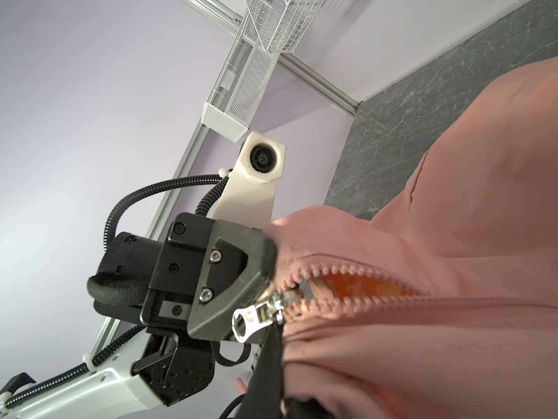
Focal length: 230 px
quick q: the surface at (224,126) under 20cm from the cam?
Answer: No.
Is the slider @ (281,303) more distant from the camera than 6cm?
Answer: Yes.
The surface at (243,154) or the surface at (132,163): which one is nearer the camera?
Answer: surface at (243,154)
